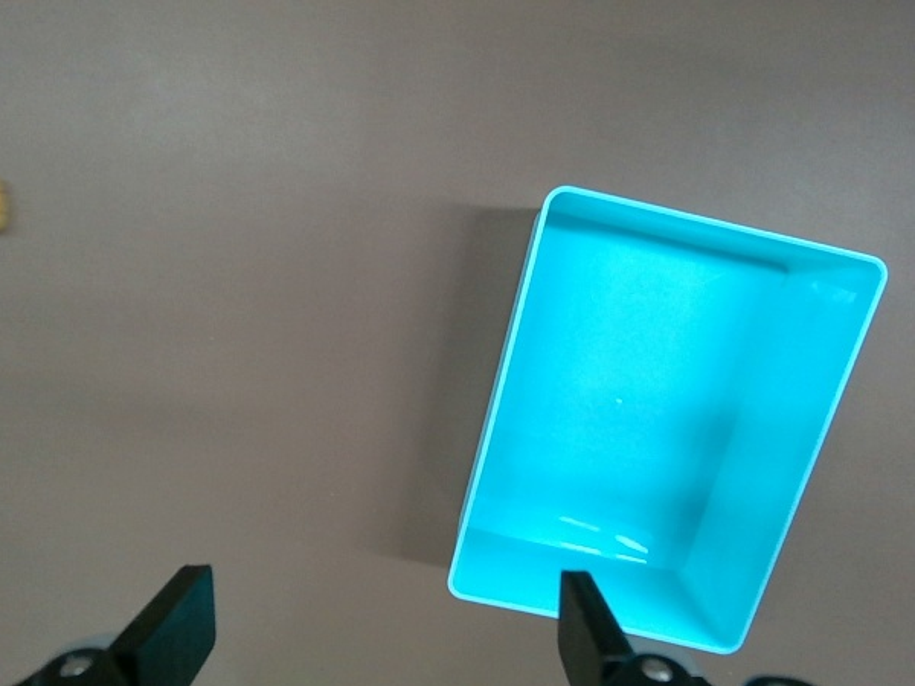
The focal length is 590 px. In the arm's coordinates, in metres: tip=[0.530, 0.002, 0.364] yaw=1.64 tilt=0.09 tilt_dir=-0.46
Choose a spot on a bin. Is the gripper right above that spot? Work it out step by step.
Bin: pixel (673, 413)
Where the gripper would land: (433, 354)
Gap right in the picture ≈ 0.212 m
Gap up in the picture ≈ -0.053 m
Picture right, in the arm's axes = (cos(yaw), sin(yaw)) = (cos(1.64), sin(1.64)) = (-0.069, 0.998)
Picture up, in the arm's axes = (-sin(yaw), cos(yaw)) = (-0.998, -0.069)
Move = gap right × picture right + gap up × picture up = 0.212 × (-0.069, 0.998) + (-0.053) × (-0.998, -0.069) = (0.038, 0.215) m
Goal = tip + move = (0.530, 0.002) + (0.038, 0.215) = (0.568, 0.217) m
Length of the move = √(0.038² + 0.215²) = 0.218 m
Lined up (within 0.02 m)? 0.218 ≥ 0.02, so no
